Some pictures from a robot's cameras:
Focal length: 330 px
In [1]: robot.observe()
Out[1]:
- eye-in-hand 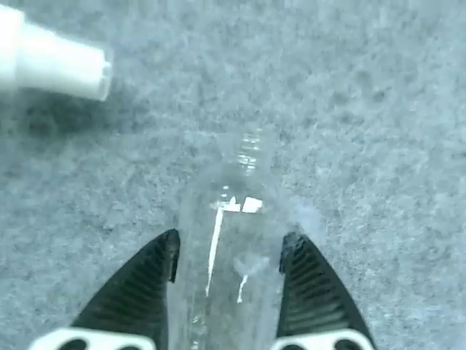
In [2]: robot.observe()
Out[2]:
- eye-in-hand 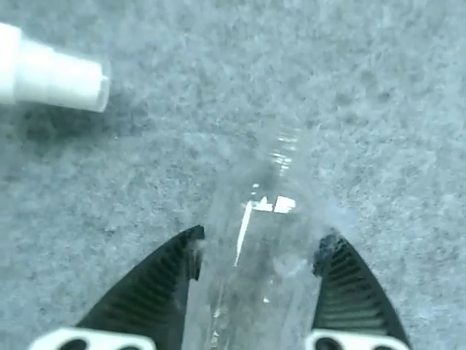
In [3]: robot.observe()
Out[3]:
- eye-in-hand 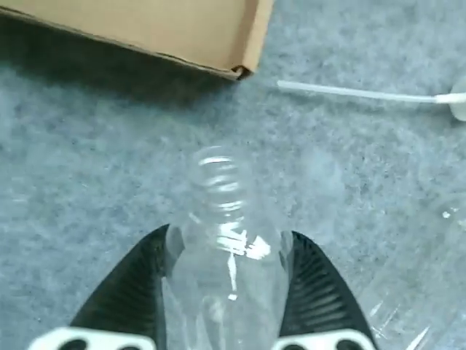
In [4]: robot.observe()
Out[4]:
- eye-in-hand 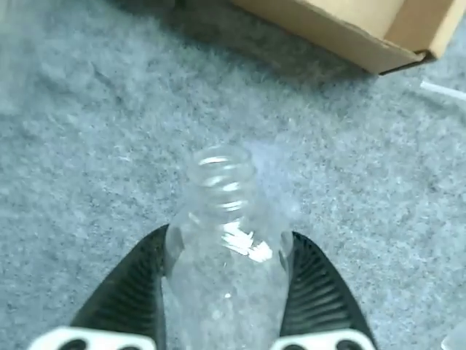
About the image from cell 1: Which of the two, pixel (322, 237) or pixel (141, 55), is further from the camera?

Pixel (322, 237).

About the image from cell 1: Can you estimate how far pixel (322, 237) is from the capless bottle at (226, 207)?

Approximately 1.9 inches.

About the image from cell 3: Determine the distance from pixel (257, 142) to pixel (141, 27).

Roughly 3.1 inches in a straight line.

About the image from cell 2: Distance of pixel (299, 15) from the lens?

The depth is 4.8 inches.

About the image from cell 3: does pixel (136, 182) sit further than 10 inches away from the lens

no

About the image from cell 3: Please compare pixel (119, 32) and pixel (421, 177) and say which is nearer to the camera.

Pixel (119, 32) is closer to the camera.

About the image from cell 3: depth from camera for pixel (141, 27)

Estimated at 6.2 inches.

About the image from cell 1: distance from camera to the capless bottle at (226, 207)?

I'd say 5.3 inches.

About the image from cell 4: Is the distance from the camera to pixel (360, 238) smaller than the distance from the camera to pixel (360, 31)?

no

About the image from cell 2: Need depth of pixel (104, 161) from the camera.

Roughly 5.2 inches.

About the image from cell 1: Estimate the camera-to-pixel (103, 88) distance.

It's about 4.5 inches away.

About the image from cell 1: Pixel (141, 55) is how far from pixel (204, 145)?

roughly 1.6 inches

